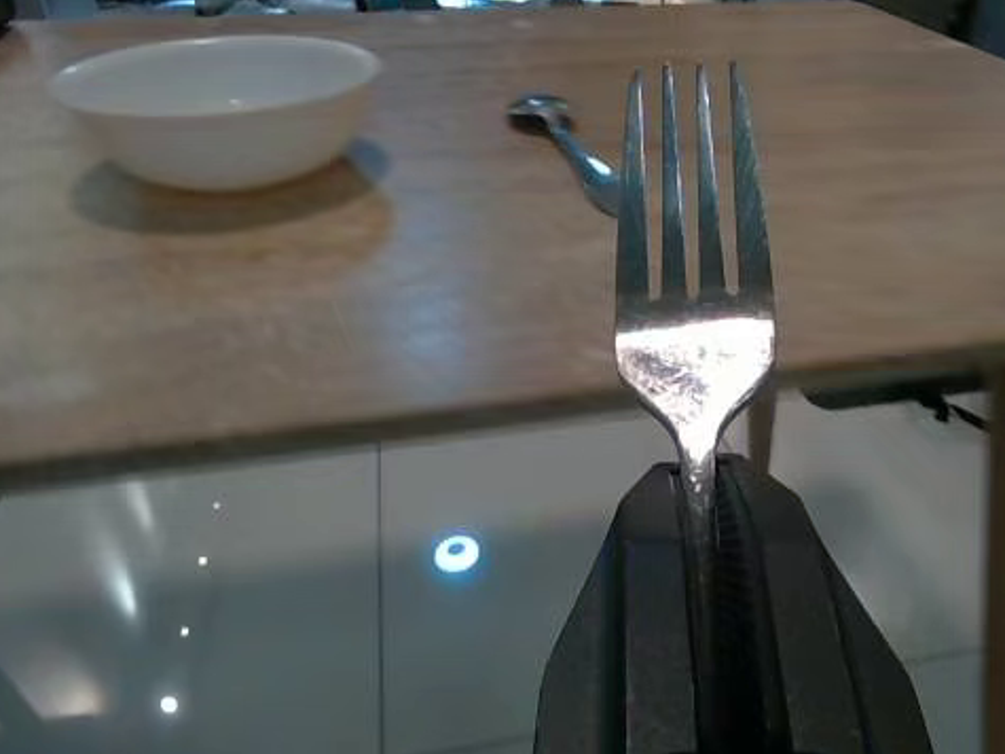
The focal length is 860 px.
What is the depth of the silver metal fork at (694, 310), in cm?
12.1
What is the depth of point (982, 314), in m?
0.314
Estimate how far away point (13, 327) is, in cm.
29.3
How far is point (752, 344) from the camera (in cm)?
11.8
